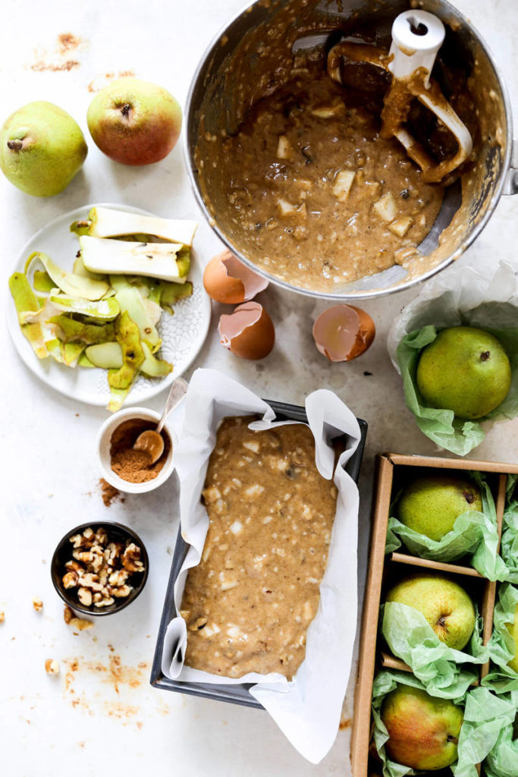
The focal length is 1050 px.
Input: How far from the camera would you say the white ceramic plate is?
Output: Approx. 88.4 cm
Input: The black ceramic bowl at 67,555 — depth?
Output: Approx. 87.1 cm
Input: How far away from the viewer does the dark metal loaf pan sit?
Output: Approx. 82.4 cm
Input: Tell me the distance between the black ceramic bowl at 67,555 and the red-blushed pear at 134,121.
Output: Approx. 35.8 cm
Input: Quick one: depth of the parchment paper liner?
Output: Approx. 81.7 cm
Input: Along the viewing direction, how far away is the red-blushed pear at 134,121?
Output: Approx. 84.0 cm
